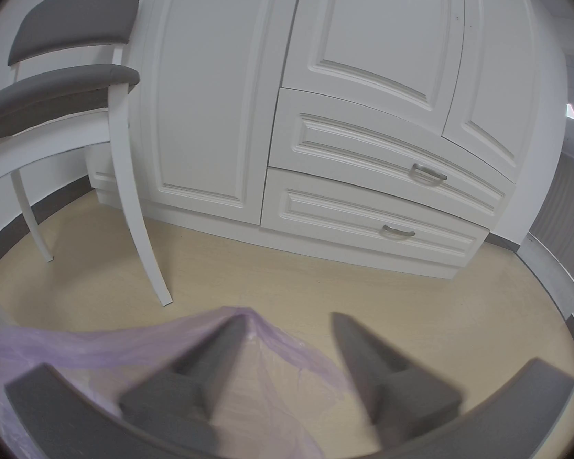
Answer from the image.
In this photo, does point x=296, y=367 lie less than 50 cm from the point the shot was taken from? Yes
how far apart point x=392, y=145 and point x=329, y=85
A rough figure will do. 19 cm
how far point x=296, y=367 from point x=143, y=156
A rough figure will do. 69 cm
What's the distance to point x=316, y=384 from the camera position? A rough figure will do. 27 cm
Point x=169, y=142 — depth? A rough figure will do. 40 cm
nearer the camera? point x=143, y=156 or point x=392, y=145 Point x=392, y=145
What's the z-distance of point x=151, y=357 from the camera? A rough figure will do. 24 cm
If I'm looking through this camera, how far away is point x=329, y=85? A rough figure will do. 30 cm
